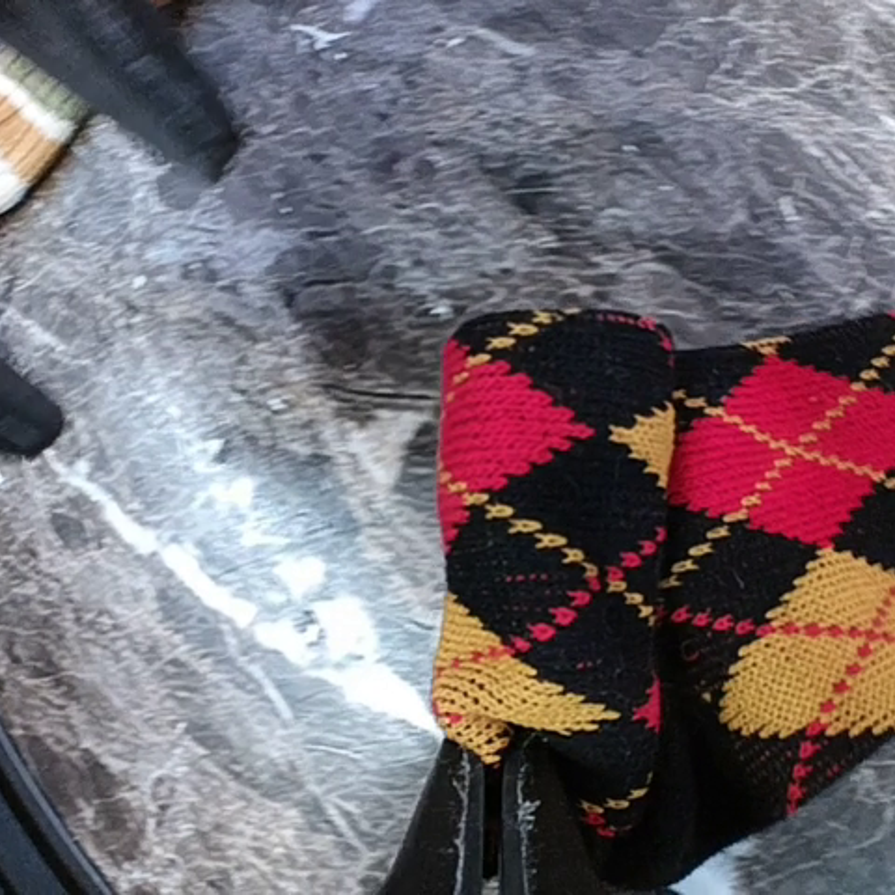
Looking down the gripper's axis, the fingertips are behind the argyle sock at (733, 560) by 1.4 cm.
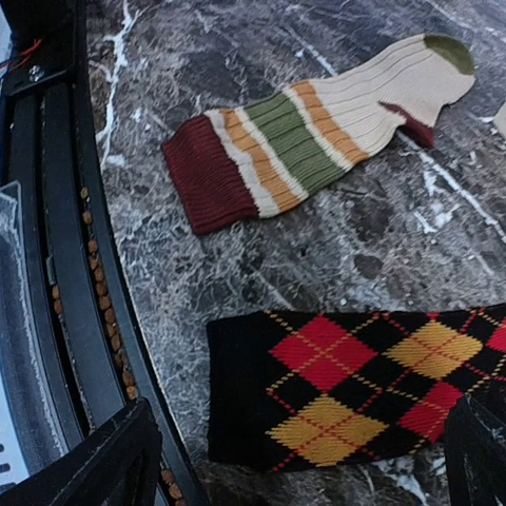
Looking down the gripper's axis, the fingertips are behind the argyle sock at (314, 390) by 5.9 cm.
